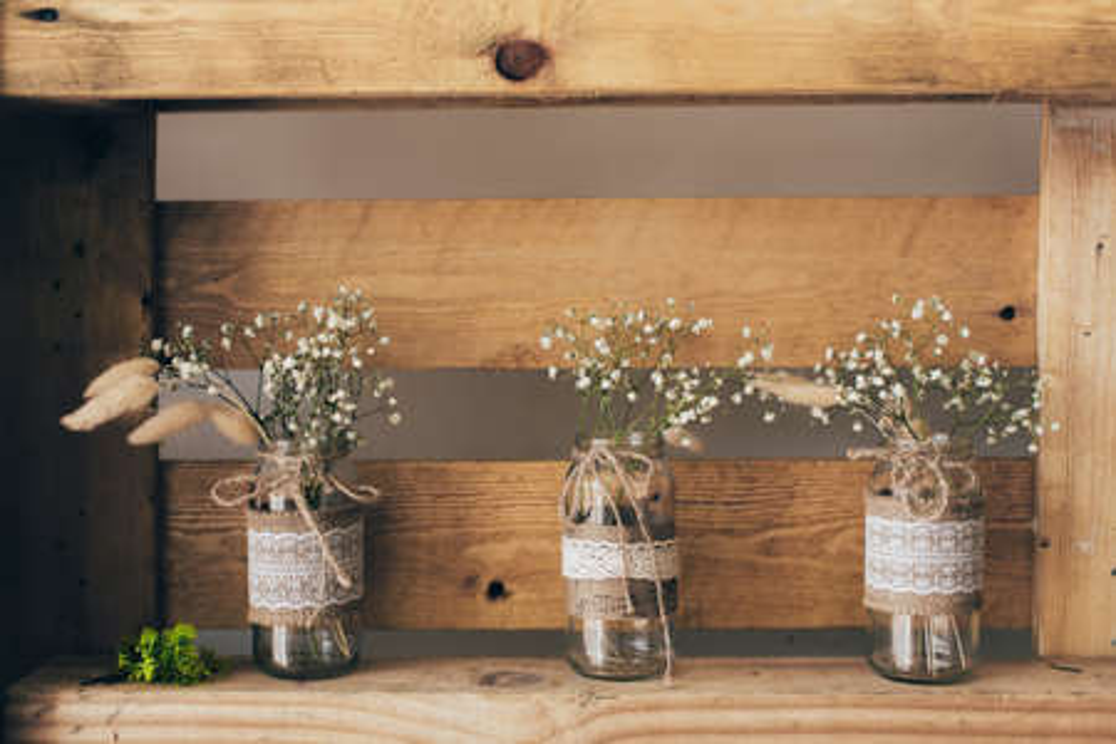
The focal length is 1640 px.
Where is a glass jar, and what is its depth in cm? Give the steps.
Pixel: (618, 559)
Endpoints: (618, 445), (621, 678)
Apparent span = √((621 − 618)² + (678 − 445)²) = 233 px
Actual span ≈ 13.8 cm
Distance = focal length × actual span / apparent span = 1640 × 13.8 / 233 = 97.1 cm
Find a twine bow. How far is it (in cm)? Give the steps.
Pixel: (633, 492)
Endpoints: (593, 440), (673, 678)
Apparent span = √((673 − 593)² + (678 − 440)²) = 251 px
Actual span ≈ 14.9 cm
Distance = focal length × actual span / apparent span = 1640 × 14.9 / 251 = 97.4 cm
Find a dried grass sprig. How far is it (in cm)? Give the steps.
Pixel: (112, 403)
Endpoints: (63, 425), (157, 383)
Apparent span = √((157 − 63)² + (425 − 383)²) = 103 px
Actual span ≈ 5.8 cm
Distance = focal length × actual span / apparent span = 1640 × 5.8 / 103 = 92.3 cm
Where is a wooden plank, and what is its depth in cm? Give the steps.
Pixel: (606, 256)
Endpoints: (167, 264), (1030, 271)
Apparent span = √((1030 − 167)² + (271 − 264)²) = 863 px
Actual span ≈ 54.7 cm
Distance = focal length × actual span / apparent span = 1640 × 54.7 / 863 = 103.9 cm
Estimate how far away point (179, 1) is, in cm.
92.5
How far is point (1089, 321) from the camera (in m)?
1.009
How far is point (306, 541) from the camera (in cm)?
96.0
